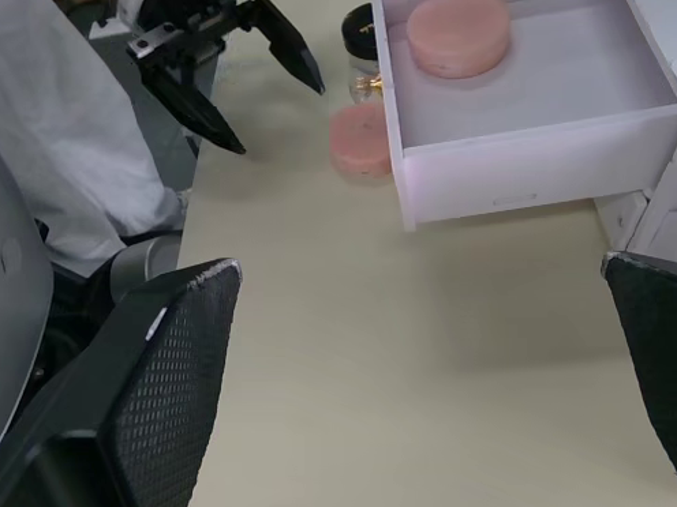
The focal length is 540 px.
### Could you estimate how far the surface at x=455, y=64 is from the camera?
26.7 cm.

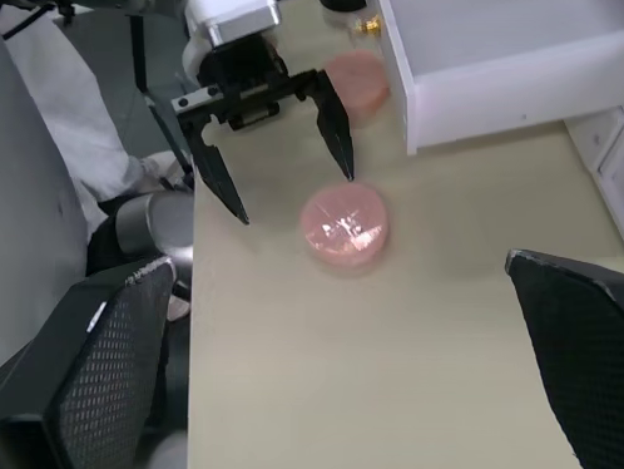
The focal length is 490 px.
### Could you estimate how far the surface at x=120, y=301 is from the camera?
7.3 cm.

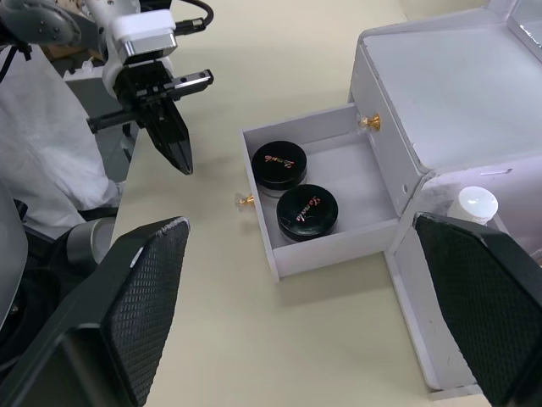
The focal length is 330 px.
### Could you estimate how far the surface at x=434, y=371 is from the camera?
22.5 cm.

